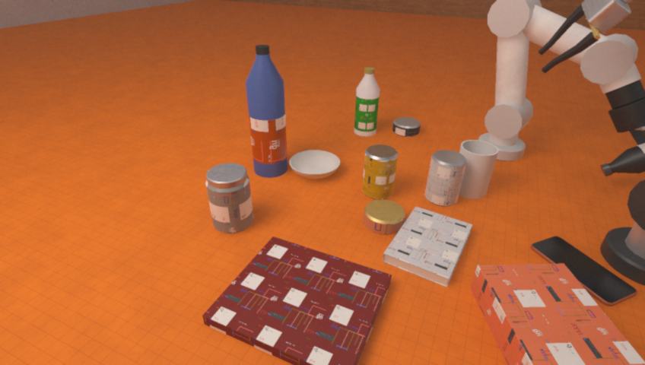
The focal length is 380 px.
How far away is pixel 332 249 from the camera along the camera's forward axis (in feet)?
2.381

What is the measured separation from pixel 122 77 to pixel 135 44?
0.713 meters

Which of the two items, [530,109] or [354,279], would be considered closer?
[354,279]

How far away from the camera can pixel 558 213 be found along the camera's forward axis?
0.834m

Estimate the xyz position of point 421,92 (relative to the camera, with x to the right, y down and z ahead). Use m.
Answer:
(0.408, -0.370, 1.542)

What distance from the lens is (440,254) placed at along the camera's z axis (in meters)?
0.687

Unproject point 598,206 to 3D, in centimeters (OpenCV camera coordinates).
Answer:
(63.2, 5.5, 85.8)

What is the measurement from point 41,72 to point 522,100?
198.4 cm

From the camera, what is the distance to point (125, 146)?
109.2 centimetres

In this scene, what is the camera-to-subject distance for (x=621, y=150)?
1.106m

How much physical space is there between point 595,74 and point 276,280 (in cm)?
84.2

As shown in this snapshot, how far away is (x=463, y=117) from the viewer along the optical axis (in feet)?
4.304

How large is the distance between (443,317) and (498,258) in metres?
0.194

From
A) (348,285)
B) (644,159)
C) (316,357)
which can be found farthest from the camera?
(644,159)

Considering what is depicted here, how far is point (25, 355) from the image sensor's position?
53.0 cm

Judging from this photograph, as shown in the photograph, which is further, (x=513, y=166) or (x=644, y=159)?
(x=513, y=166)

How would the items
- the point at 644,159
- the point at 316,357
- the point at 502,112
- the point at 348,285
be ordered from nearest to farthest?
the point at 316,357 → the point at 348,285 → the point at 644,159 → the point at 502,112

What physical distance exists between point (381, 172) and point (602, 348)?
47.7 cm

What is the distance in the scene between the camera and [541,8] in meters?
0.887

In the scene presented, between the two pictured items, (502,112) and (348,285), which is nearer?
(348,285)

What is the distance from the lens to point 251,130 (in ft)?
2.964

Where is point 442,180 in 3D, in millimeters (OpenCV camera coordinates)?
(260, -4, 815)

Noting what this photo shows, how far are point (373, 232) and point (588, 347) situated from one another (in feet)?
1.270
